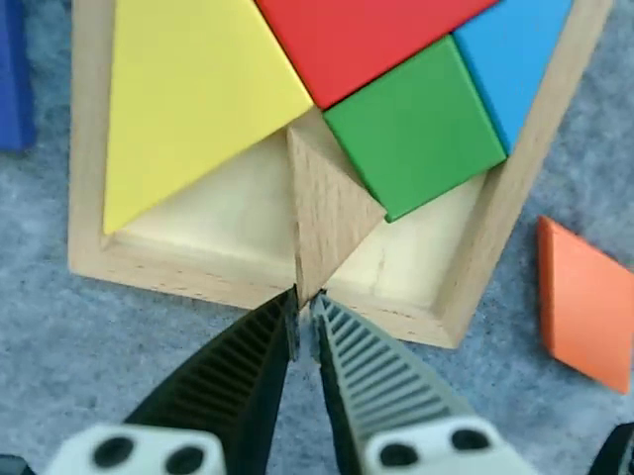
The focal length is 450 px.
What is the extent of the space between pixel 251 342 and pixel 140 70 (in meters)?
0.070

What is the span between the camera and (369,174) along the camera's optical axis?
0.390 feet

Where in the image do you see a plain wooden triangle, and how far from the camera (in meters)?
(331, 202), 0.119 meters

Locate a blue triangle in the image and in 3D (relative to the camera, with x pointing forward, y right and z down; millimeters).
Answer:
(520, 49), at (108, 49, -45)

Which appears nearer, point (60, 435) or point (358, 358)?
point (358, 358)

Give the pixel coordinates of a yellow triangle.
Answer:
(187,90)

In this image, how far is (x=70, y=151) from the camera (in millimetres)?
118

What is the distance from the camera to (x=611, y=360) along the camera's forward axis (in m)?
0.144

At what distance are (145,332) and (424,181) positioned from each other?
0.324 ft

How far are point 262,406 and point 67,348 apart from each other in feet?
0.283

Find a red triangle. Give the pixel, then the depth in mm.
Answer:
(368, 35), 104 mm

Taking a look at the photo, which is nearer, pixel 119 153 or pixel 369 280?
pixel 119 153

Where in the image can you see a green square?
(416, 128)

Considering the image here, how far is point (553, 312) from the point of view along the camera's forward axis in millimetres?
136

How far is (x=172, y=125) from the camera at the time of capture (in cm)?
11.3

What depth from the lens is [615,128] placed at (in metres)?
0.125

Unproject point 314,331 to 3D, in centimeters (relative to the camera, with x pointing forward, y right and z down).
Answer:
(11.5, -0.1, 2.4)

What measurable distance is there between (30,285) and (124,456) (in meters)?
0.090

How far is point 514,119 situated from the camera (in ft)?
0.375

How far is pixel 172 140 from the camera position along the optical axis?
0.375 feet

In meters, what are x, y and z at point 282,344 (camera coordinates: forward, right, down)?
(0.114, -0.009, 0.027)

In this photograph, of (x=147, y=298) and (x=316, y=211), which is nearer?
(x=316, y=211)

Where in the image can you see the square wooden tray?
(83,198)
